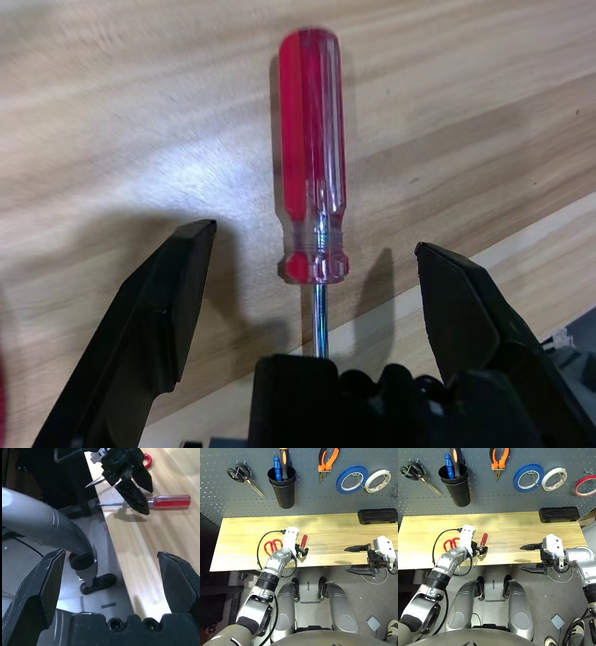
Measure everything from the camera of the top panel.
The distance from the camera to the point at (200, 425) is 116 millimetres.
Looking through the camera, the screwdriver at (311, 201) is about 116 millimetres away.
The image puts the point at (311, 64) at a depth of 114 millimetres.
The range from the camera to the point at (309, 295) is 127 millimetres.
